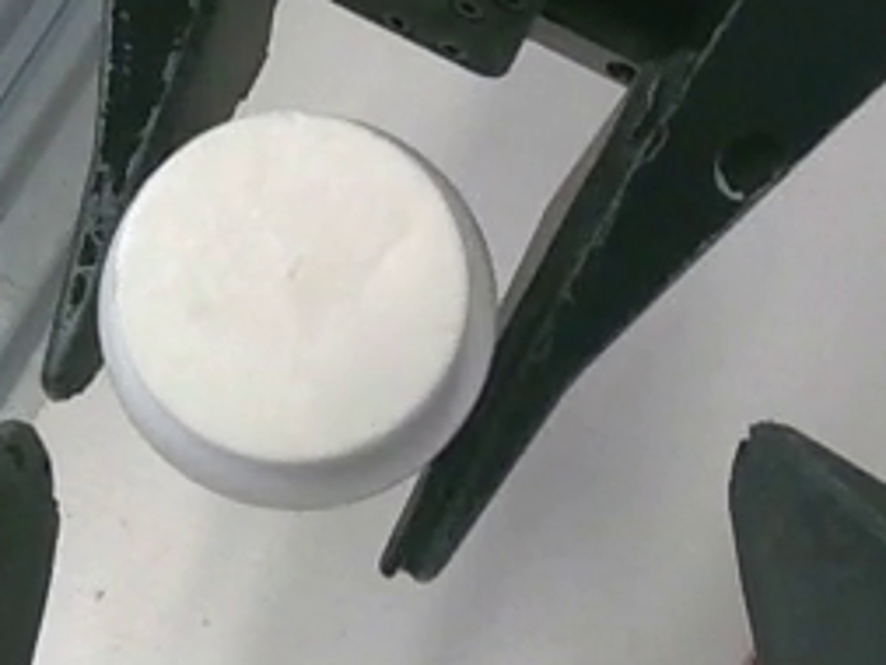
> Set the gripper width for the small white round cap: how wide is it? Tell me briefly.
Best guess: 4.3 cm.
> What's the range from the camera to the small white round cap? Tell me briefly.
14.8 cm, roughly.
